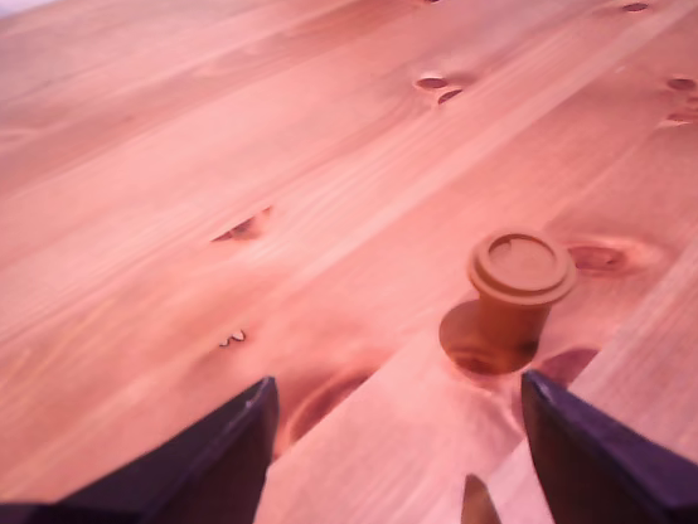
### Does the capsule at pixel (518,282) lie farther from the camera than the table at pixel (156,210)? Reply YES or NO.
NO.

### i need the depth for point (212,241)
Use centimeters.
Approximately 22.7 centimeters.

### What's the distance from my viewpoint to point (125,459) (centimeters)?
Approximately 16.3 centimeters.

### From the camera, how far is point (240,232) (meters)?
Approximately 0.230 meters.

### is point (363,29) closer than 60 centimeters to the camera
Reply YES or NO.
YES.

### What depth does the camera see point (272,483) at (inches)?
Approximately 6.1 inches.

